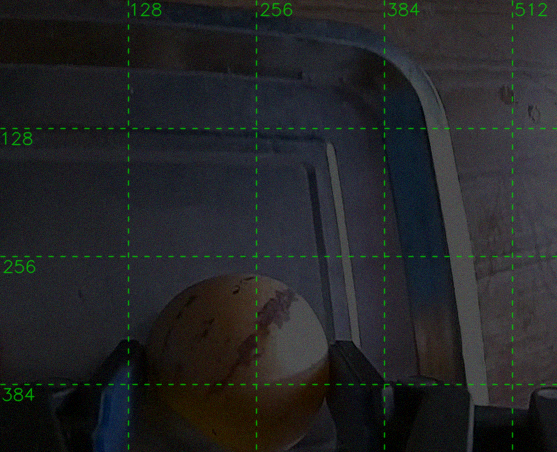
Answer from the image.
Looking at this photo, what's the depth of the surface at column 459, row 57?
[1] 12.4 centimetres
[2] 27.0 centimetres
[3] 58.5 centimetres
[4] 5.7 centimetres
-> 2
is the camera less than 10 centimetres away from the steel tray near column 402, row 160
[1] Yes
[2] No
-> 2
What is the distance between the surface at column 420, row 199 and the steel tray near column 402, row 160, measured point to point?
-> 1.7 centimetres
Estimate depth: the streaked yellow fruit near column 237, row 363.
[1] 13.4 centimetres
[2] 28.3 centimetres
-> 1
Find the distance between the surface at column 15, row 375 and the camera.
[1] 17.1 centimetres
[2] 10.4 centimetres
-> 1
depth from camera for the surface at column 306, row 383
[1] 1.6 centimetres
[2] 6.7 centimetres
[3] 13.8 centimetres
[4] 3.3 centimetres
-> 3
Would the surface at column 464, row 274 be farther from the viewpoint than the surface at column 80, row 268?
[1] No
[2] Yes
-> 2
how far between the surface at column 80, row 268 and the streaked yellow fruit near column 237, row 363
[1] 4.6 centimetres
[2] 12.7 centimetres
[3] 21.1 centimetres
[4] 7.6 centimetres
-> 4
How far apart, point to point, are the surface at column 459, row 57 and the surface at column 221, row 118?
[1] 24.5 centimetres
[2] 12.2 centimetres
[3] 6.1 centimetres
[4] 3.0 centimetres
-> 2
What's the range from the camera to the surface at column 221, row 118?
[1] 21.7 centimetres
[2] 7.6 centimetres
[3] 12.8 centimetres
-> 1
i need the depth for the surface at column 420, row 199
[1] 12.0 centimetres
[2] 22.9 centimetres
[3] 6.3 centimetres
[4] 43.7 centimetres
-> 2
